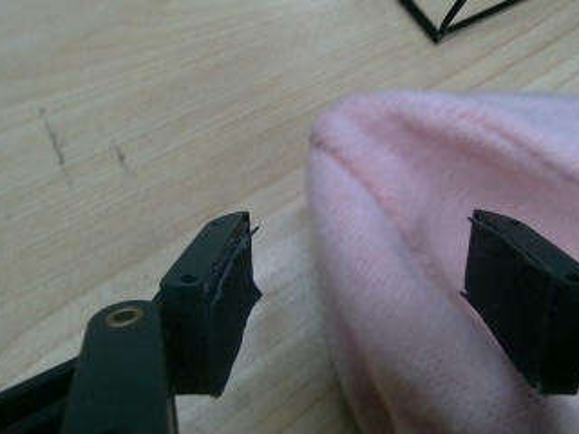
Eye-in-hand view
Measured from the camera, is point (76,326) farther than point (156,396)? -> Yes.
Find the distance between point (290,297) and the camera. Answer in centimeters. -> Around 13.9 cm.
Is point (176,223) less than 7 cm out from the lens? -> No.
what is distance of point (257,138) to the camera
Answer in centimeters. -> Around 16.1 cm.
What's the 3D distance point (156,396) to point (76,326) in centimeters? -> Around 10.3 cm.
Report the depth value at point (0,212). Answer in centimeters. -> Around 15.5 cm.
